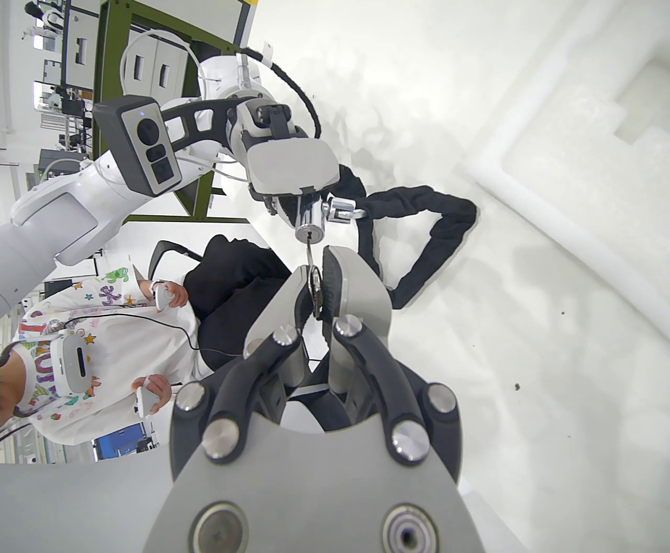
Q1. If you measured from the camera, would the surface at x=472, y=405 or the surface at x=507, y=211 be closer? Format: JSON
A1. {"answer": "surface at x=507, y=211"}

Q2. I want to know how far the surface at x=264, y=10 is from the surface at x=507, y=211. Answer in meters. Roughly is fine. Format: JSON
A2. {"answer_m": 0.50}

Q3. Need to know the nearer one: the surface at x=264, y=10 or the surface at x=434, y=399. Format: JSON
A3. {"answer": "surface at x=434, y=399"}

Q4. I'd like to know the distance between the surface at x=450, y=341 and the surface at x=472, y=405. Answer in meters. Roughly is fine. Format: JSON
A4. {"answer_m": 0.07}

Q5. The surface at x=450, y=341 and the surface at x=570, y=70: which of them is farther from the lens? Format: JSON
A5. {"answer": "surface at x=450, y=341"}

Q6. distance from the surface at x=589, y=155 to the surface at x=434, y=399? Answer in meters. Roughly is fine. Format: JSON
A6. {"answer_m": 0.19}

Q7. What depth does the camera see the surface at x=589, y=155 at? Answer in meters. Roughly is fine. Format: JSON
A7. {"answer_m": 0.15}

